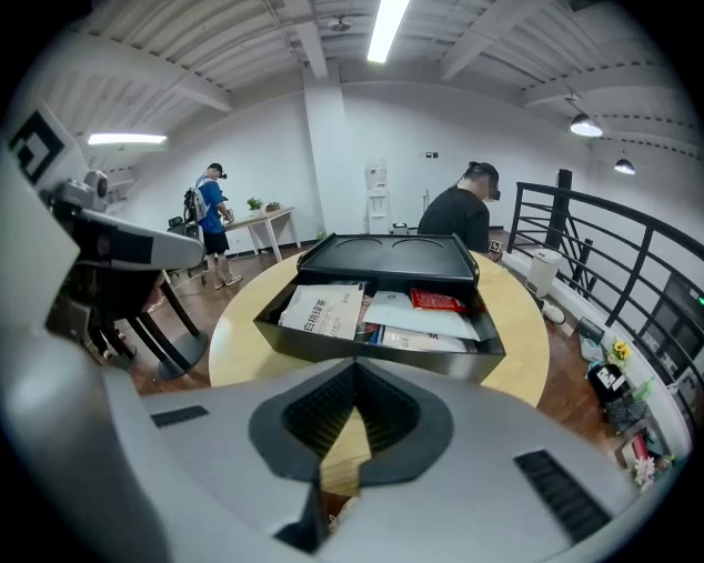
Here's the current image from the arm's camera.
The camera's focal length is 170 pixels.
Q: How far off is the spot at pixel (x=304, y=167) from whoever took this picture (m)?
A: 2.277
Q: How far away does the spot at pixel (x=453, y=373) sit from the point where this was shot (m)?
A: 0.118
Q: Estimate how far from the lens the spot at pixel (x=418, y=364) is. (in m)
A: 0.122
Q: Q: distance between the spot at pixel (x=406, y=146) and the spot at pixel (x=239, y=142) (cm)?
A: 271.1
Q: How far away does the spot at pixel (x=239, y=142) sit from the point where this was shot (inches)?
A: 77.5
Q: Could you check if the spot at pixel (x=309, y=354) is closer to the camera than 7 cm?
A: Nope
